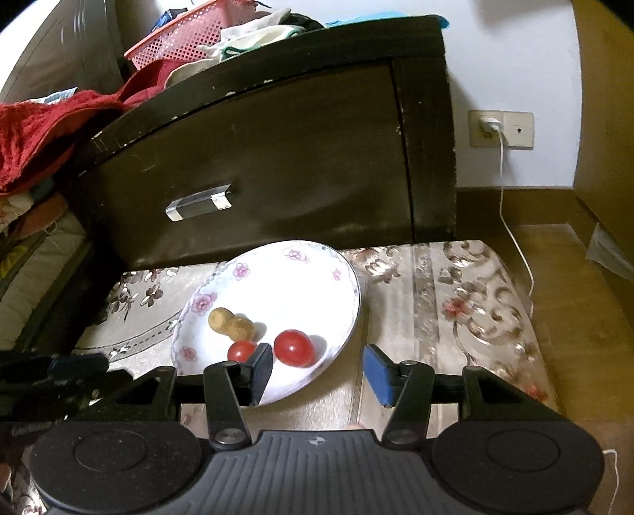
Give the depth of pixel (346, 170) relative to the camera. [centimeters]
Depth: 26.0cm.
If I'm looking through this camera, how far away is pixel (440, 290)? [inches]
9.6in, roughly.
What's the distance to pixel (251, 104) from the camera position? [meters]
0.223m, roughly.
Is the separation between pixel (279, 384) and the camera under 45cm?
Yes
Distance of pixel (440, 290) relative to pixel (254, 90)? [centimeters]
Just about 24.0cm.
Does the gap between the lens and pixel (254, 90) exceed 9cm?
Yes
